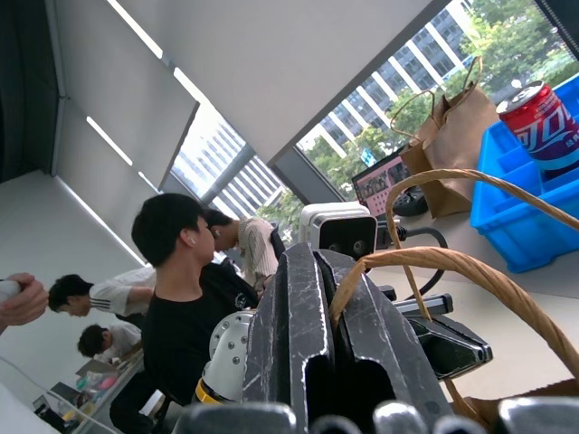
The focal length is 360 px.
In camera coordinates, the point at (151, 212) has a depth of 0.91 m.
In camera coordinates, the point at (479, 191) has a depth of 0.46 m.
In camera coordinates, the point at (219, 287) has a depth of 0.96 m.
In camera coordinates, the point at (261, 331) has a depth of 0.07 m.
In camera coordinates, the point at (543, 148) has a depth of 0.41 m.
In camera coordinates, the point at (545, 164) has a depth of 0.42 m.
